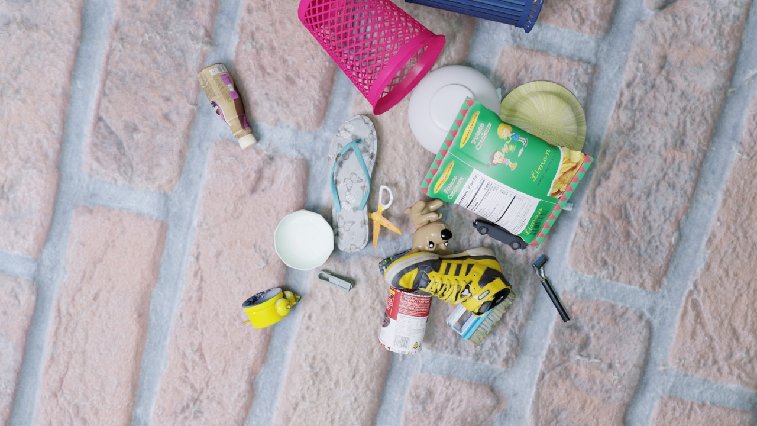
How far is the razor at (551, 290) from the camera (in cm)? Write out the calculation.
Opposite edges: (541, 255), (565, 322)
Real span across the line of sight ≈ 14.4 cm
Span in pixels = √((565 - 541)² + (322 - 255)²) = 71 px
Focal length ≈ 540 px
Distance = focal length × real span / span in pixels = 540 × 14.4 / 71 = 109.5 cm
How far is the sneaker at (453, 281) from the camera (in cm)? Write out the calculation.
Opposite edges: (389, 284), (505, 278)
Real span across the line of sight ≈ 21.4 cm
Span in pixels = √((505 - 389)² + (284 - 278)²) = 116 px
Distance = focal length × real span / span in pixels = 540 × 21.4 / 116 = 99.6 cm
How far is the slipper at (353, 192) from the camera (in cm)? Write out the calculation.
Opposite edges: (356, 115), (344, 251)
Real span across the line of sight ≈ 26.4 cm
Span in pixels = √((356 - 344)² + (251 - 115)²) = 137 px
Distance = focal length × real span / span in pixels = 540 × 26.4 / 137 = 104.1 cm
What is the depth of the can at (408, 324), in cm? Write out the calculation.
Opposite edges: (411, 290), (398, 353)
Real span across the line of sight ≈ 12.6 cm
Span in pixels = √((411 - 398)² + (353 - 290)²) = 64 px
Distance = focal length × real span / span in pixels = 540 × 12.6 / 64 = 106.3 cm
